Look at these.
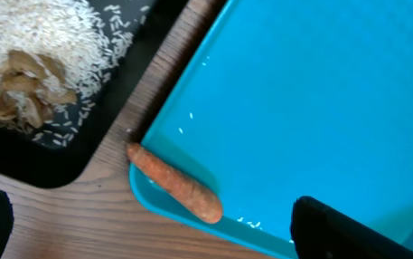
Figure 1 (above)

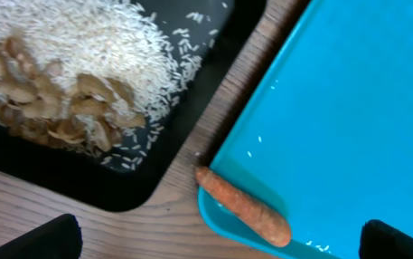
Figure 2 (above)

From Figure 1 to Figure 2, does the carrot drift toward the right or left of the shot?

right

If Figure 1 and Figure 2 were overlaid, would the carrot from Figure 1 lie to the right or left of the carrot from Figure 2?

left

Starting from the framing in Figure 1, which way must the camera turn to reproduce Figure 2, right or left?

left

